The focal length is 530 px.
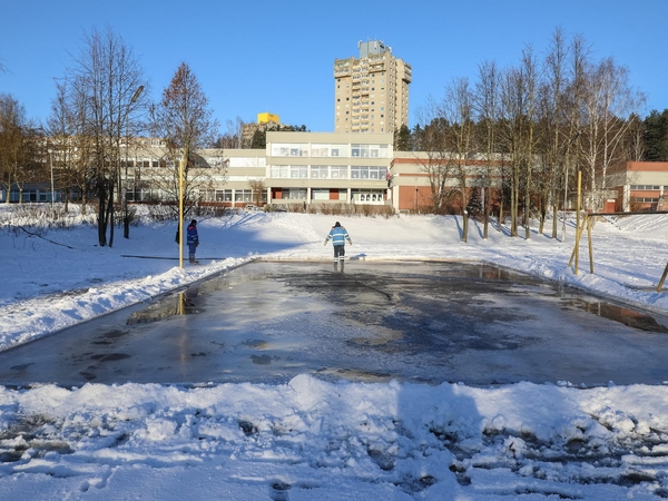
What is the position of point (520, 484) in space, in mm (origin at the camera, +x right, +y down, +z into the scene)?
(1274, 1600, 3620)

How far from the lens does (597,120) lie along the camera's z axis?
4169cm

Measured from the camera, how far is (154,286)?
1404 cm

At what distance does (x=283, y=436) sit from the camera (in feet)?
14.4

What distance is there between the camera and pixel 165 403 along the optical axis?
510 cm

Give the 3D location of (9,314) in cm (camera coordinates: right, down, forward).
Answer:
(-594, 117, 995)

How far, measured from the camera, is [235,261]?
74.6ft

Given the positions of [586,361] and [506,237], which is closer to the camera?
[586,361]

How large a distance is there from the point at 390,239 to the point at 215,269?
2251cm

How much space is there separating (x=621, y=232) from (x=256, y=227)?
30.7 m

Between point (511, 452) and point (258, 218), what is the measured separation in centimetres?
3980

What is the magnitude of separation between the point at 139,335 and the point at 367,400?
4765 mm

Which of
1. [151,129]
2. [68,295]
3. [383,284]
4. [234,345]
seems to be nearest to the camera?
[234,345]

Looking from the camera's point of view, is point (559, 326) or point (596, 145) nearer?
point (559, 326)

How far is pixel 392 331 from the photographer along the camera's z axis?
28.9 ft

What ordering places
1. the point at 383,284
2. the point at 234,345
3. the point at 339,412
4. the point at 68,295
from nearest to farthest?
the point at 339,412 < the point at 234,345 < the point at 68,295 < the point at 383,284

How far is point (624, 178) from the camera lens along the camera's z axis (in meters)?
55.8

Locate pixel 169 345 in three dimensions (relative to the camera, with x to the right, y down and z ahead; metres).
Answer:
(-2.36, 1.37, 7.77)

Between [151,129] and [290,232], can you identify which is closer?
[151,129]

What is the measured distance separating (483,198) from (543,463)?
49871 millimetres

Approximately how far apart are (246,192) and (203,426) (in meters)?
74.3

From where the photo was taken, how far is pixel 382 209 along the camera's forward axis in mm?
53547

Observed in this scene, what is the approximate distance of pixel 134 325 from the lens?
9265 mm
